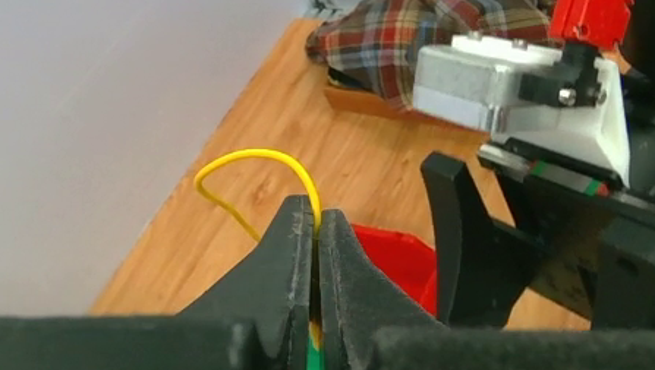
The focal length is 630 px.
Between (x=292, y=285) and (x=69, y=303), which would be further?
(x=69, y=303)

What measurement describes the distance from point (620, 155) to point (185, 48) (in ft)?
2.590

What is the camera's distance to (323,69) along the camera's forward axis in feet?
3.332

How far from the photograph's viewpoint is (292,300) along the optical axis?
90 millimetres

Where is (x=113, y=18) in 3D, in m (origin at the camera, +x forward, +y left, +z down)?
(0.808, 0.280, -0.218)

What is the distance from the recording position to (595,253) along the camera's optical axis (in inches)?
9.72

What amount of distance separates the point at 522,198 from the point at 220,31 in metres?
0.791

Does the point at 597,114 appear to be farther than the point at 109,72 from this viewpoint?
No

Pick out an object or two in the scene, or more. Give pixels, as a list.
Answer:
- yellow cable (279, 157)

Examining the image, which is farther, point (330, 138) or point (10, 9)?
point (330, 138)

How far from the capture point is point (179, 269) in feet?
2.831

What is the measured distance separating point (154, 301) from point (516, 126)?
0.720 metres

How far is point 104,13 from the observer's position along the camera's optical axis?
0.795m

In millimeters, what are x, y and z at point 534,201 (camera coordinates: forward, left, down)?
(251, -81, 6)

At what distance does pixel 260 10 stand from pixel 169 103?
0.245 meters

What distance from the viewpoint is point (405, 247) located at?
69.3 cm

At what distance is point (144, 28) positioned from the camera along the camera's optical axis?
33.61 inches

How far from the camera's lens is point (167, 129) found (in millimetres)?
927
